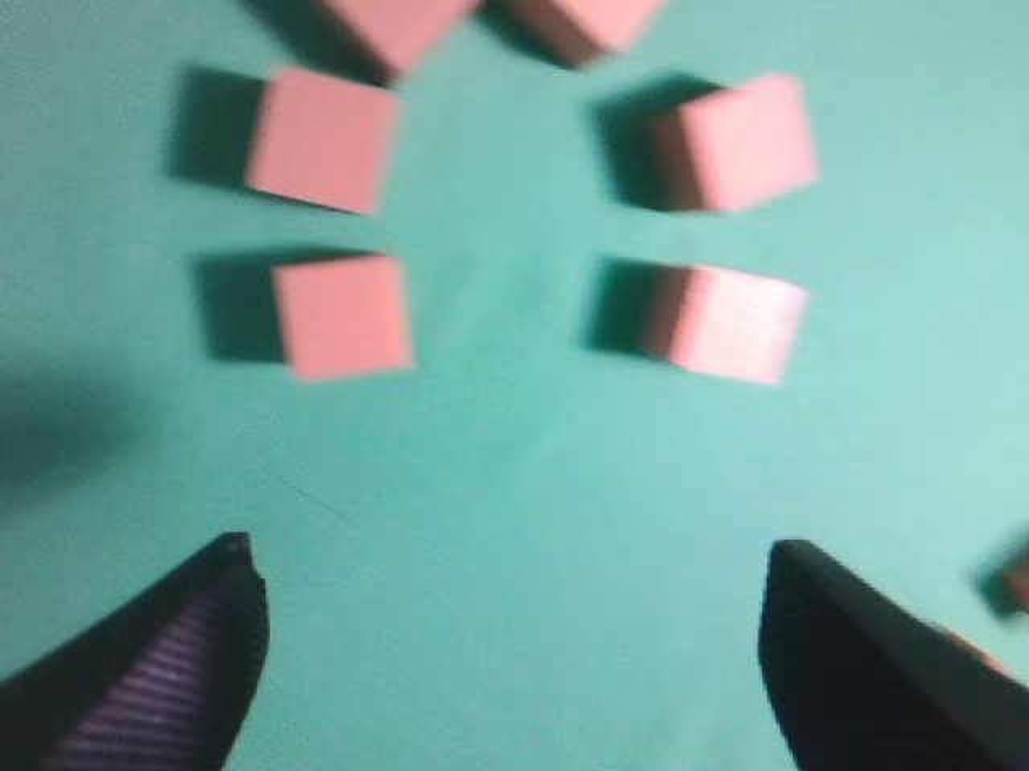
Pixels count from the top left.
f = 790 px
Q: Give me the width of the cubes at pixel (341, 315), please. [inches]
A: About 1.3 inches.
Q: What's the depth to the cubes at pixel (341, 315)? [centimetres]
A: About 21.7 centimetres.
